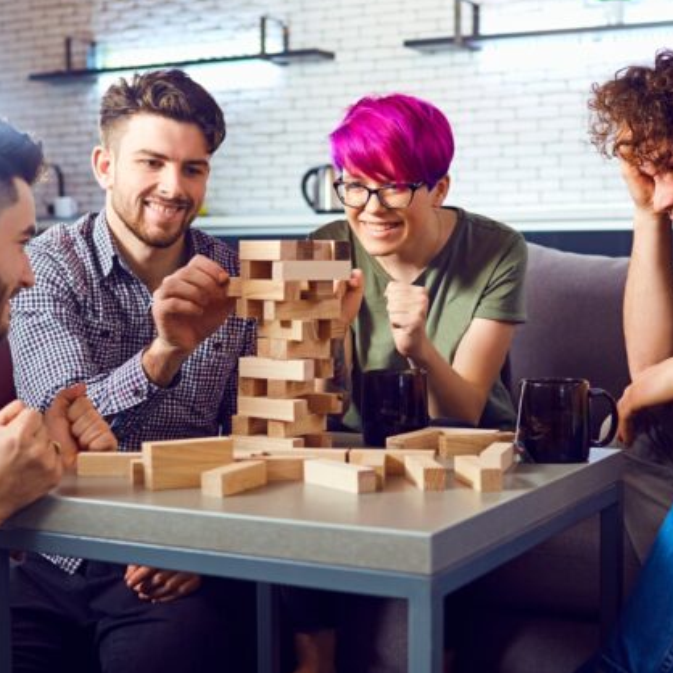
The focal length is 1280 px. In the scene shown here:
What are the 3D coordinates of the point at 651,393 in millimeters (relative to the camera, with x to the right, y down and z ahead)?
(500, 91, 2031)

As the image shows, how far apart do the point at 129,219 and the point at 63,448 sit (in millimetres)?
667

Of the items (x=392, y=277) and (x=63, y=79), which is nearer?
(x=392, y=277)

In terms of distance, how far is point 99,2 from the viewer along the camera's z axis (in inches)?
349

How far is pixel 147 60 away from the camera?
343 inches

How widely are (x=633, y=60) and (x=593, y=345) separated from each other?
4.63 metres

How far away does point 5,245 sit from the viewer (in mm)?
1574

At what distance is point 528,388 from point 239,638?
979 millimetres

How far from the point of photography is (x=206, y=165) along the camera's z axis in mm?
2275

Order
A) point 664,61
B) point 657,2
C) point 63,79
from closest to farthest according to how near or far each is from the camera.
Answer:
1. point 664,61
2. point 657,2
3. point 63,79

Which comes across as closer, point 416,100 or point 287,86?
point 416,100

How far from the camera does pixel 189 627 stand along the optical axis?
2.01 metres

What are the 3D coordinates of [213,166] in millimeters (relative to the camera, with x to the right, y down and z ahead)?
(-808, -1114, 8360)

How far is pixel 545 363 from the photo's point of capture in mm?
2867

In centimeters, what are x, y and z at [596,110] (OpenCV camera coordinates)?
(45, -39, 221)

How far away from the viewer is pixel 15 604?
2015 mm

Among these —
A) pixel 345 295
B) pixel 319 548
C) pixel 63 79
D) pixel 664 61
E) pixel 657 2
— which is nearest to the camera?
pixel 319 548

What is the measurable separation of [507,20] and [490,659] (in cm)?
571

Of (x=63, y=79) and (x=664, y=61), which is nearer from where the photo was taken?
(x=664, y=61)

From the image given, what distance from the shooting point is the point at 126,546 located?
138 cm

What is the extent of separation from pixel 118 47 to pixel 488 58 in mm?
2777

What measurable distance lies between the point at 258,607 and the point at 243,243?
781 millimetres

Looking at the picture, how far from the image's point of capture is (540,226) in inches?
246
